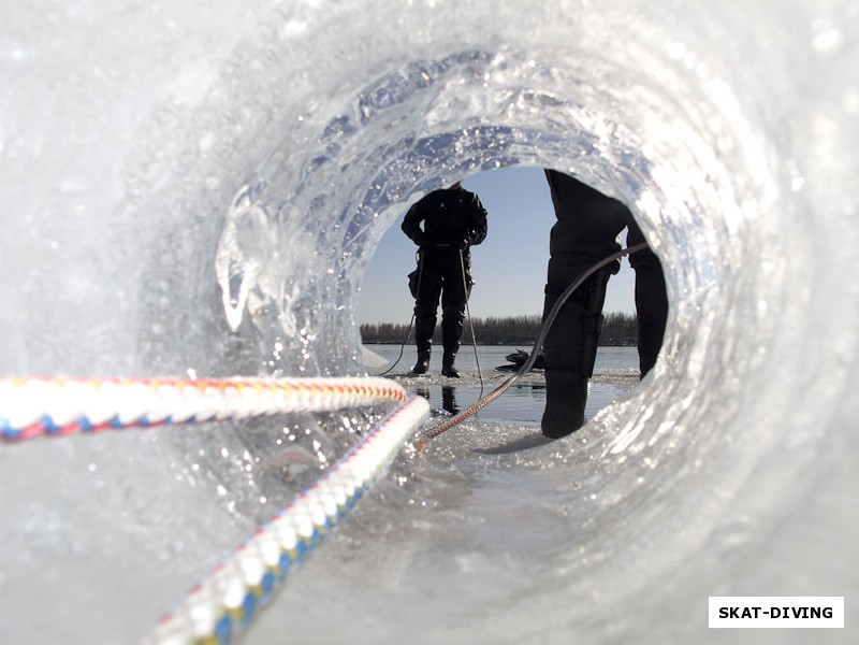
[request] Would a ruler show the dark silhouette figure seen at 584,305 as wider than 0.7 m? Return a boolean.
[reply] False
[request] camera to the diver's boot seen at 564,403 distance pls
Reply in plain English.
[reply] The diver's boot seen at 564,403 lies at roughly 3.38 m from the camera.
[request] Width of the diver's boot seen at 564,403 please. Reply in plain English.
[reply] The diver's boot seen at 564,403 is approximately 0.13 m in width.
